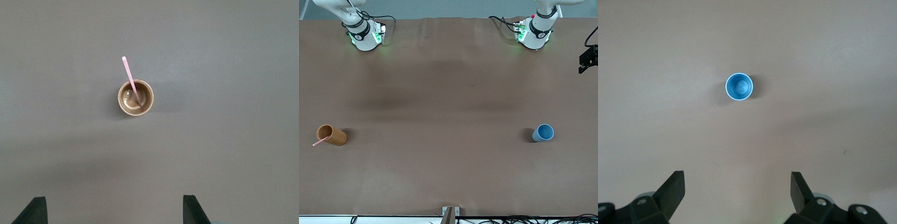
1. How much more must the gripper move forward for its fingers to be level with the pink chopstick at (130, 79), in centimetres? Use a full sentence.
Only counting the approach direction, the pink chopstick at (130, 79) is forward of the fingertip plane by 36.1 cm.
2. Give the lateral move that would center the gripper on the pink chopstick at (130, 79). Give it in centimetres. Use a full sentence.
Centering the tool tip on the pink chopstick at (130, 79) calls for a sideways translation of 1.4 cm to the right.
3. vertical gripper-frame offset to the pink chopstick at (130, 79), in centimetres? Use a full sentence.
In the tool frame, the pink chopstick at (130, 79)'s up/down displacement from the approach line is 9.9 cm up.
